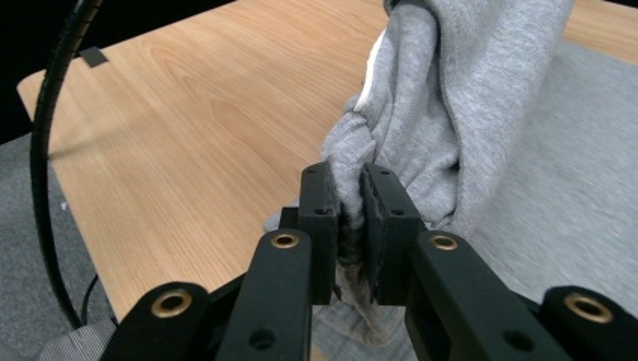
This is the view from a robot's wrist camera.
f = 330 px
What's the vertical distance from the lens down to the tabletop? 179 mm.
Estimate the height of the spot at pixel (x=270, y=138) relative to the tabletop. 0 mm.
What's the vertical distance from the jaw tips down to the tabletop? 89 mm.
